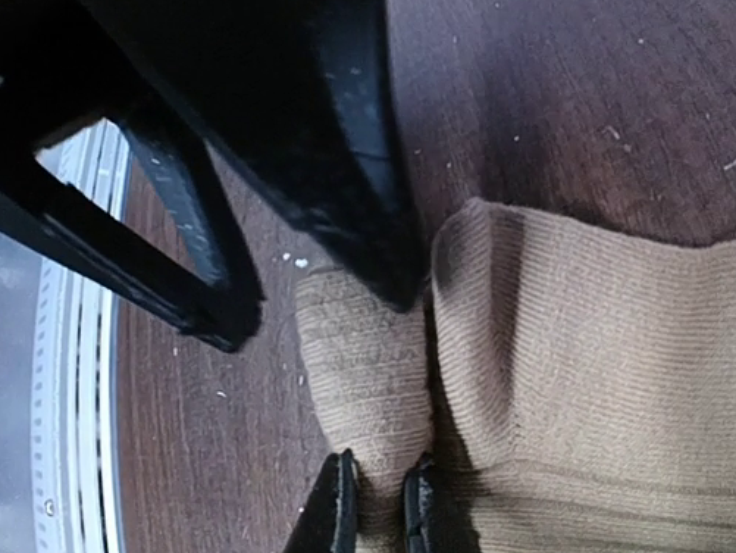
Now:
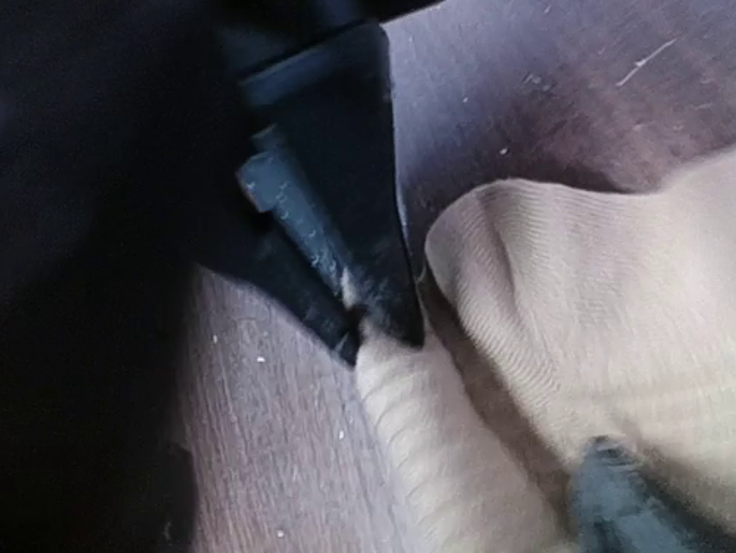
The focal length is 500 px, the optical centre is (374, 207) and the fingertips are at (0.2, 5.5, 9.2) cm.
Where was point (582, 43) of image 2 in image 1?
[683, 97]
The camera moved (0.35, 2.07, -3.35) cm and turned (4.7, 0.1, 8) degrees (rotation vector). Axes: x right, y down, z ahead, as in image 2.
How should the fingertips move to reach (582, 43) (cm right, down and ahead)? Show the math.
Same point in image 1: (683, 97)
Lens distortion: too large to triangulate
Estimated depth ≈ 12.2 cm
Right of the camera ≈ 5.6 cm
Down from the camera ≈ -4.4 cm
From the fingertips = (right, down, depth) − fingertips = (5.6, -4.4, 12.2) − (0.2, 5.5, 9.2) = (5.4, -9.9, 3.0) cm
Would closing now pinch that exact spot? no
